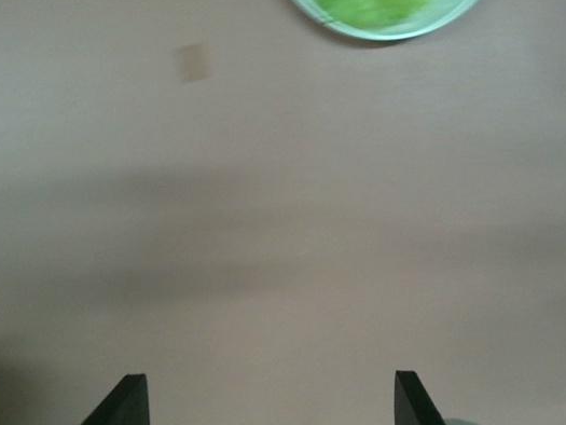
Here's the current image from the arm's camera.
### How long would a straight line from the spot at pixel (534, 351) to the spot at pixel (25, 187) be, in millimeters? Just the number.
547

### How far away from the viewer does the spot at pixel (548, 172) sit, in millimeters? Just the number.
395

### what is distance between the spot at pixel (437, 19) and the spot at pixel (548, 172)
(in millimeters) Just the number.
184

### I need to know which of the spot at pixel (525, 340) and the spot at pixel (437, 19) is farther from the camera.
spot at pixel (525, 340)

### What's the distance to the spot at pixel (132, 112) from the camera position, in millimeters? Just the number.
386

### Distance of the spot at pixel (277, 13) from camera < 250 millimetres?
No.

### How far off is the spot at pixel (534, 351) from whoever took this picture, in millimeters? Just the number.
439

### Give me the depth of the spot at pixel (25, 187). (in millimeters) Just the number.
401

